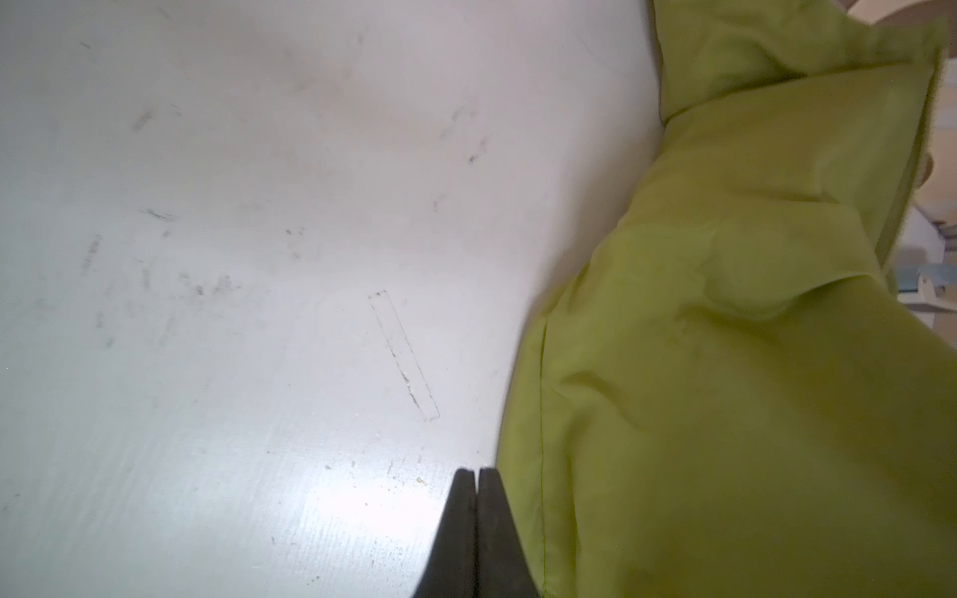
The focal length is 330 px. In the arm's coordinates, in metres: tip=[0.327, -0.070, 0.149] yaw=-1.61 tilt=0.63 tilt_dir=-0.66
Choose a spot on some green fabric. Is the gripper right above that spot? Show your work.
Green fabric: pixel (676, 399)
Going straight down, the gripper lands at: (391, 388)
Error right in the image ≈ 0.179 m
Error up in the image ≈ -0.008 m
Image right, in the arm's axes = (cos(yaw), sin(yaw)) = (cos(-1.61), sin(-1.61)) = (-0.039, -0.999)
Image up, in the arm's axes = (-sin(yaw), cos(yaw)) = (0.999, -0.039)
Move = error right * image right + error up * image up = 0.179 * (-0.039, -0.999) + (-0.008) * (0.999, -0.039) = (-0.015, -0.179) m
New position = tip + move = (0.327, -0.070) + (-0.015, -0.179) = (0.312, -0.249) m
Distance to move = sqrt((-0.015)^2 + (-0.179)^2) = 0.180 m
Lined up (within 0.02 m)? 0.180 >= 0.02, so no
